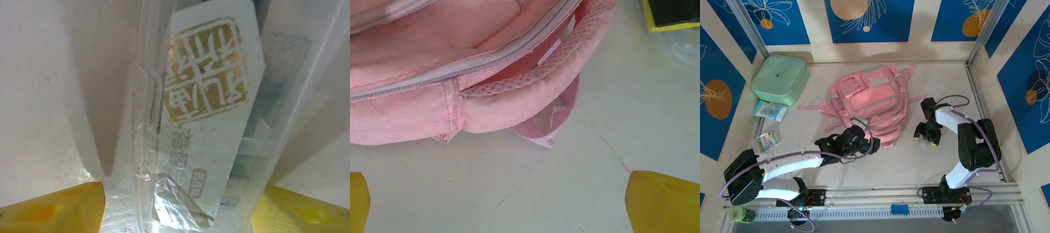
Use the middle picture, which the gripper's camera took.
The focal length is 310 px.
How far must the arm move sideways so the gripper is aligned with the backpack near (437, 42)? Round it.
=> 3 centimeters left or so.
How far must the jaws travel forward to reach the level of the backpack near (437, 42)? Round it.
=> Around 7 centimeters to go.
